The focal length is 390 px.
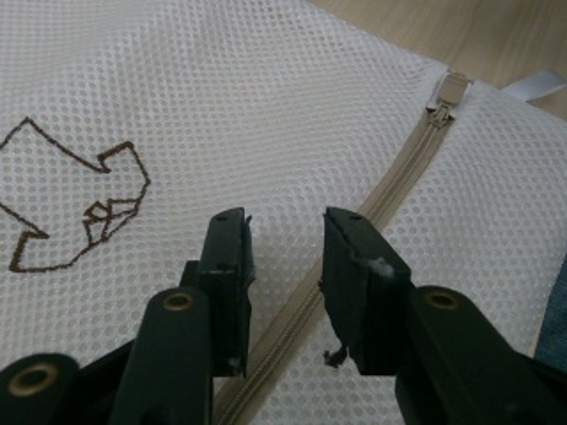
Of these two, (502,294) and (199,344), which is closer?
(199,344)

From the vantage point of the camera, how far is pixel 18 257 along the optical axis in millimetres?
134

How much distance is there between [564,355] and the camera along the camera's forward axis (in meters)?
0.235

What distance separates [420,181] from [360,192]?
24 mm

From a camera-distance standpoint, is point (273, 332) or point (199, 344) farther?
point (273, 332)

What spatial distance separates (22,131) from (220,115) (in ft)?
0.268

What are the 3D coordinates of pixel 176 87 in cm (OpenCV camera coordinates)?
(-4.9, -5.7, 17.1)

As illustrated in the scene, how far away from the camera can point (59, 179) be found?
5.71 inches

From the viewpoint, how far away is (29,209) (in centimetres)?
13.9

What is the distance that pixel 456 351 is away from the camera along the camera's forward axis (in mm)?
56

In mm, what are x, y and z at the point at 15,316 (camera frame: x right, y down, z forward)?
(-94, 36, 127)

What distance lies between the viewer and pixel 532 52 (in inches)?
8.46

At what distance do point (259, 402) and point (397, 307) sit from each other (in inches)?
2.95

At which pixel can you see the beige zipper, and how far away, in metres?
[376,199], 0.153 metres

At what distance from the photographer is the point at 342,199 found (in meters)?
0.151

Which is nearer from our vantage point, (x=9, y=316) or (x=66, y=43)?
(x=9, y=316)

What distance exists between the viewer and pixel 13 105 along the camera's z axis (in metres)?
0.153

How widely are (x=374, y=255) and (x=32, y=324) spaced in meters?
0.120
